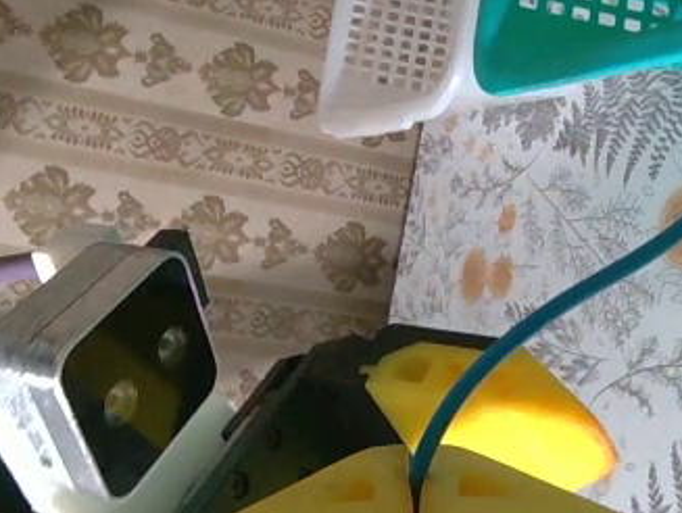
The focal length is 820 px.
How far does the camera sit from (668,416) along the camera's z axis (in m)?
0.377

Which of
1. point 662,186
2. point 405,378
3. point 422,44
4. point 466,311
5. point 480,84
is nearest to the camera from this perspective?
point 405,378

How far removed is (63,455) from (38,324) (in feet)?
0.089

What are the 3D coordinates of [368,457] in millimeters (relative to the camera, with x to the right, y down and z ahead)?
(3, 21, 89)

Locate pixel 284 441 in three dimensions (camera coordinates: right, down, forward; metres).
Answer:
(-0.014, 0.047, 0.218)

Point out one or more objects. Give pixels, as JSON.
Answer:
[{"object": "blue cable", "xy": [632, 259]}]

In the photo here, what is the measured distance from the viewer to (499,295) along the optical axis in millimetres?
540

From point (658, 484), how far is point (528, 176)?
22.0 cm

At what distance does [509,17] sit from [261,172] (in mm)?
406

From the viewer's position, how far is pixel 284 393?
0.225m

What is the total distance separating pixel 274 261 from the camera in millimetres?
765

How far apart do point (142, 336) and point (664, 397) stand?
283 mm

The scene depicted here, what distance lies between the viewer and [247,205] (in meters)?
0.752

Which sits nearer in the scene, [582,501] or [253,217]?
[582,501]

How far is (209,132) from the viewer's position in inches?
28.94

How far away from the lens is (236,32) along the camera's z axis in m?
0.733

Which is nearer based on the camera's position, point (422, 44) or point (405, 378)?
point (405, 378)

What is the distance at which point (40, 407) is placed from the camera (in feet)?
0.539
